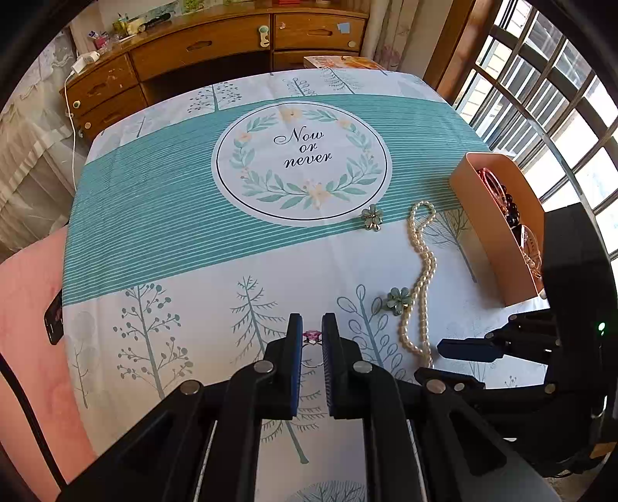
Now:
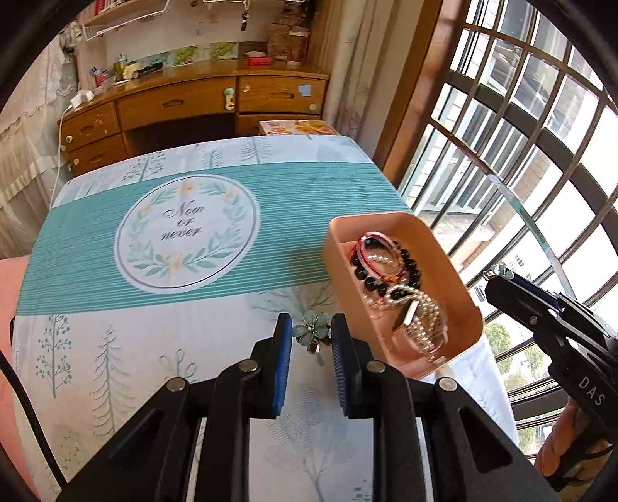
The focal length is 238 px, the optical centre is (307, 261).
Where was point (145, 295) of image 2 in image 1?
[290, 232]
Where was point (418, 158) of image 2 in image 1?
[460, 99]
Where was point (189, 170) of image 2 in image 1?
[279, 97]
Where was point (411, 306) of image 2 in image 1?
[521, 232]
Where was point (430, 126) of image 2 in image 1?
[473, 71]
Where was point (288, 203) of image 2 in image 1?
[402, 134]
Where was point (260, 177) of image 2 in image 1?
[363, 107]
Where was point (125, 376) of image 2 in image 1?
hidden
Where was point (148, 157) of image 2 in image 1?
[212, 88]
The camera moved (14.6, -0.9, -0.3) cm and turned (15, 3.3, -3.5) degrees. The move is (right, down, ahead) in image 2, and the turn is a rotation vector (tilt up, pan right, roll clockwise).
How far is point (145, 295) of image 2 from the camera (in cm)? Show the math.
Same point in image 1: (290, 232)
Lens distortion: too large to triangulate
Depth by eye ~ 20.8 cm
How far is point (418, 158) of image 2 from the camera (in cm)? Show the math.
Same point in image 1: (460, 99)
Lens distortion: too large to triangulate
Depth by eye ~ 74.2 cm
